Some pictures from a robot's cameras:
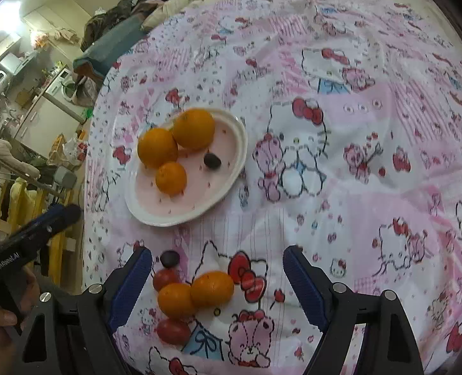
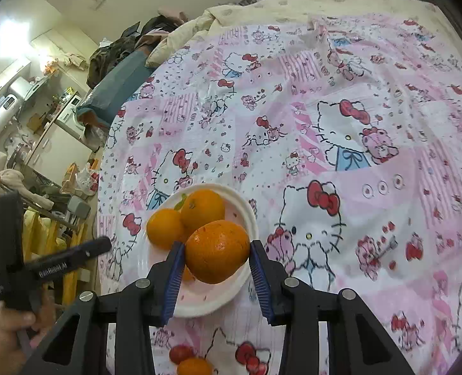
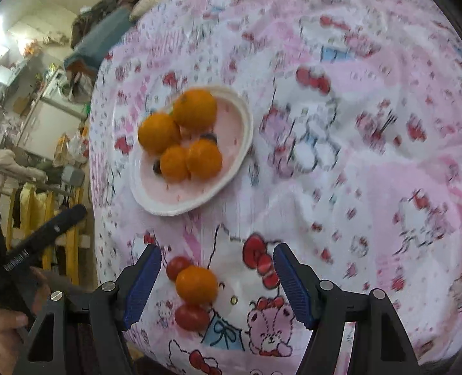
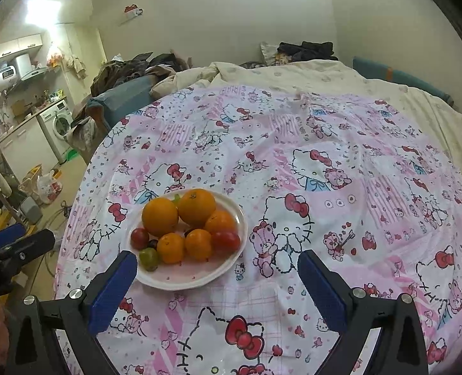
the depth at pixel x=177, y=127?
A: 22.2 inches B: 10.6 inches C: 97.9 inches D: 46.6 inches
A
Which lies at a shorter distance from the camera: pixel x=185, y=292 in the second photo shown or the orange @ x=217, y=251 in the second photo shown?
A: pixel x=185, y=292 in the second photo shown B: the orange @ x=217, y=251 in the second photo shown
B
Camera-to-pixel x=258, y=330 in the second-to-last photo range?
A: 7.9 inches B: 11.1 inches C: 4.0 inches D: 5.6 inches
D
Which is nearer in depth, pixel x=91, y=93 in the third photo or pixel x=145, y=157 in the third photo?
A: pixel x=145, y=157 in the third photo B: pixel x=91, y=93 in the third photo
A
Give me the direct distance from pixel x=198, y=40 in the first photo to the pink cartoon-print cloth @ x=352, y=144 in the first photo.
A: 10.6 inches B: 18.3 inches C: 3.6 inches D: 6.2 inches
B
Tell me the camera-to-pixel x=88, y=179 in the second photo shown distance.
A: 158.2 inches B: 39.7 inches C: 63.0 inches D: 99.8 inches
C
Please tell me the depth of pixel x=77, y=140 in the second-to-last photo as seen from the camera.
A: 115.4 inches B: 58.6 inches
B
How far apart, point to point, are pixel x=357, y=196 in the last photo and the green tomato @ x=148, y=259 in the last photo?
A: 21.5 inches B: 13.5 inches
B
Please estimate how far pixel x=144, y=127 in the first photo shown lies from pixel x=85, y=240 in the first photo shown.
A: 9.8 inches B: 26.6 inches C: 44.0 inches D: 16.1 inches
A
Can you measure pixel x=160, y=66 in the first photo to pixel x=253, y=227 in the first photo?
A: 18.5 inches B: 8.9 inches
A
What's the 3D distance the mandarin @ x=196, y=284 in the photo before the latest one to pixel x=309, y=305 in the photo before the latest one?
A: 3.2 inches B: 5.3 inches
B
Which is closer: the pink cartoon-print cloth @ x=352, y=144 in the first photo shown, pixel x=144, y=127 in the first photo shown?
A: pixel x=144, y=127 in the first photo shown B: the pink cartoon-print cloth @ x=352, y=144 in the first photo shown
B
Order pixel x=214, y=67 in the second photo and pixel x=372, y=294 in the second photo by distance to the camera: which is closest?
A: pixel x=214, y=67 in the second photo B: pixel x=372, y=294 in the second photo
B
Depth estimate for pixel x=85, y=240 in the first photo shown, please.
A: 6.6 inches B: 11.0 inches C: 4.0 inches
B
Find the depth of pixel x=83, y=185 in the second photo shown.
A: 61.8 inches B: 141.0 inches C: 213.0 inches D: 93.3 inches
A
